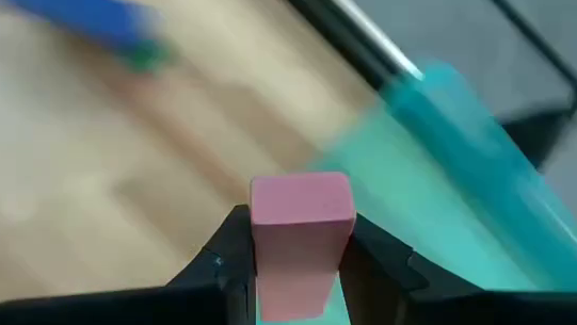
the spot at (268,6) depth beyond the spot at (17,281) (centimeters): 6.8
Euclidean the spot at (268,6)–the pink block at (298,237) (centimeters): 22.3
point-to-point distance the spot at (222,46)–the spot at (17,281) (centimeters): 19.2
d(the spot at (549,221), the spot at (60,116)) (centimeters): 31.9
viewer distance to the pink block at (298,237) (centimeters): 8.2
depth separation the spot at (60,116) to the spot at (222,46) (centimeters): 3.5
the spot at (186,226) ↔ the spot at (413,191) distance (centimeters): 16.8
